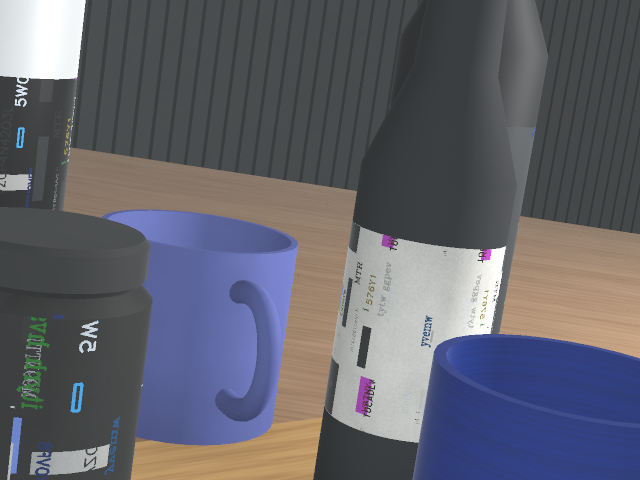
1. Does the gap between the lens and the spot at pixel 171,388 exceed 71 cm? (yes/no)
no
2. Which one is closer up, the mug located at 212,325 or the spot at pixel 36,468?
spot at pixel 36,468
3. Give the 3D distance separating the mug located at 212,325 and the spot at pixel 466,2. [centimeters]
17.7
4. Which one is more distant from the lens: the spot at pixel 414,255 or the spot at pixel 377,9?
spot at pixel 377,9
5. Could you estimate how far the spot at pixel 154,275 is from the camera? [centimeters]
51.7
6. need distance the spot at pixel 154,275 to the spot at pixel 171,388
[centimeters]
5.0
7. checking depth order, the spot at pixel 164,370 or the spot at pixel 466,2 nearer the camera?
spot at pixel 466,2
